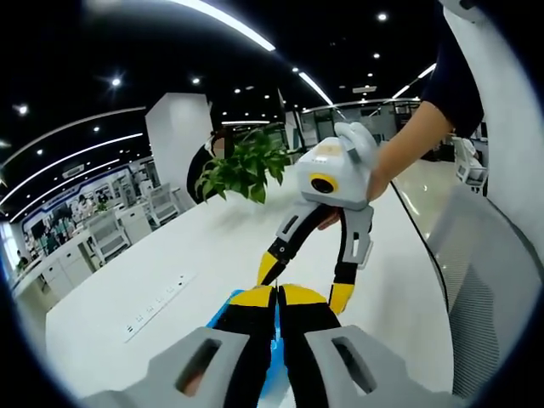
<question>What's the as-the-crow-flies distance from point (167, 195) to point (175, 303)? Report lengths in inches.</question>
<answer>My estimate is 104.9 inches.</answer>
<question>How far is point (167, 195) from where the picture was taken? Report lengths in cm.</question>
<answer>I'd say 249.5 centimetres.</answer>
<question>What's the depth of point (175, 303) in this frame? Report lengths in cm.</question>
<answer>Roughly 32.8 centimetres.</answer>
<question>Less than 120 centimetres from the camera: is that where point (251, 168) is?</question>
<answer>Yes</answer>
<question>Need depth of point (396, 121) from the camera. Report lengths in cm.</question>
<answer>Approximately 443.2 centimetres.</answer>
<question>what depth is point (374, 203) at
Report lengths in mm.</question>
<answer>The depth is 599 millimetres.</answer>
